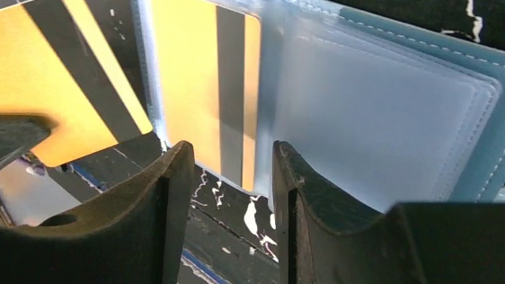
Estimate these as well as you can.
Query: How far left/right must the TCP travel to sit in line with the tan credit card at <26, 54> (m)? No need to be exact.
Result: left by 0.07 metres
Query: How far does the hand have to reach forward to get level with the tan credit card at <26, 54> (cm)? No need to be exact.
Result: approximately 2 centimetres
